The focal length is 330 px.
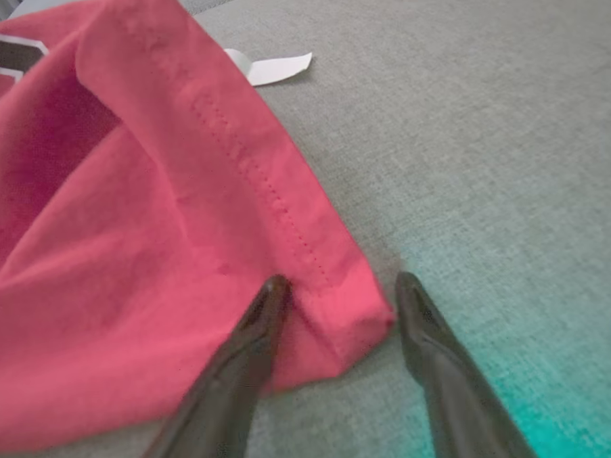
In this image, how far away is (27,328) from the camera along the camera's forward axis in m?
0.108

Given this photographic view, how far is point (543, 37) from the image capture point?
0.494 feet

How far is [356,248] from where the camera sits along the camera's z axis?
0.098 metres

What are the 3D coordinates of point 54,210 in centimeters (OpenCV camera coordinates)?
(-8.2, -0.6, 11.5)

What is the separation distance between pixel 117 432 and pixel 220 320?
0.042 m

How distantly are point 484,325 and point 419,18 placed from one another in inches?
6.89

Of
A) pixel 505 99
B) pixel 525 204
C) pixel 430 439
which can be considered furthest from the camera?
pixel 505 99

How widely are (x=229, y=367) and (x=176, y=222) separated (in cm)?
6.0

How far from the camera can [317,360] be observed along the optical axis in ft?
0.293

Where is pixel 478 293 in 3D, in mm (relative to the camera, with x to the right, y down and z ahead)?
(49, 18, 89)

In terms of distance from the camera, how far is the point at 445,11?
18.6cm

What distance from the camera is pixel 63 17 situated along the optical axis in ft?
0.496

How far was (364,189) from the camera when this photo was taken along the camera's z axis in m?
0.118

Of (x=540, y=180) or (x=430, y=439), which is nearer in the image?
(x=430, y=439)

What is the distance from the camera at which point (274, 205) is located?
0.341ft

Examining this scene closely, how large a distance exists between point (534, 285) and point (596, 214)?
0.105 ft

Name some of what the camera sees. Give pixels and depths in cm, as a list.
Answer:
- garment (72, 258): 11.2 cm
- white label (271, 67): 18.6 cm

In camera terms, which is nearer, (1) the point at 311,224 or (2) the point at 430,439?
(2) the point at 430,439
